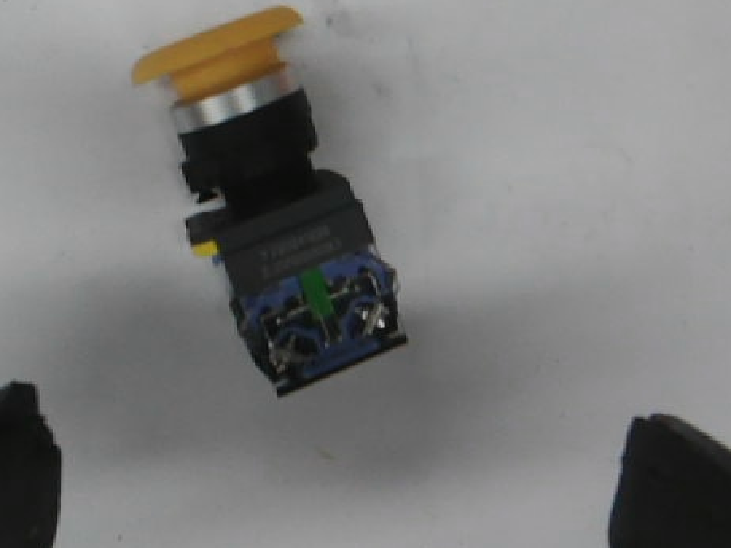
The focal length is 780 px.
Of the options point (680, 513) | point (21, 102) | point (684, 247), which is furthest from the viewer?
point (684, 247)

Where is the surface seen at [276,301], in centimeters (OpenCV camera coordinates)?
(-1.9, 0.6, 16.6)

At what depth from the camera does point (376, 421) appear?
0.206 metres

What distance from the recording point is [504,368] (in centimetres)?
21.2

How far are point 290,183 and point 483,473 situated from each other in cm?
10.1

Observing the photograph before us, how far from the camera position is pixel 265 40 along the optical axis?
164 mm

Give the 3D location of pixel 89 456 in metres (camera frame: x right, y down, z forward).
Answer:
(-0.067, 0.045, 0.191)

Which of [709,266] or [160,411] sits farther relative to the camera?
[709,266]

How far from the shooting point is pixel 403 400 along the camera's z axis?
0.678 feet

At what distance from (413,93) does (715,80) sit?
8.5 cm

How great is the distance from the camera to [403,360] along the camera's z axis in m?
0.205

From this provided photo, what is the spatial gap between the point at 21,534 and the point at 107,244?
105 millimetres

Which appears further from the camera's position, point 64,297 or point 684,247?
point 684,247

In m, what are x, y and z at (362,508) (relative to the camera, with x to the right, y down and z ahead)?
(-0.001, 0.063, 0.208)

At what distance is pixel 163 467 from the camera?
195mm

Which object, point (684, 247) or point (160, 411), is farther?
point (684, 247)

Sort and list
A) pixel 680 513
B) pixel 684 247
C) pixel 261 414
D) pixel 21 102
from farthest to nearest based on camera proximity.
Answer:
pixel 684 247
pixel 261 414
pixel 21 102
pixel 680 513

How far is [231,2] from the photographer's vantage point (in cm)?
18.4

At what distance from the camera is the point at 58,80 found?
0.584 feet

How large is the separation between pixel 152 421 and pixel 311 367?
4.9cm

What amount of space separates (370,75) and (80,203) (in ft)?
0.249

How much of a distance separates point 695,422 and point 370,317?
11.4cm

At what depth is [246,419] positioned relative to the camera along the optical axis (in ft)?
0.649
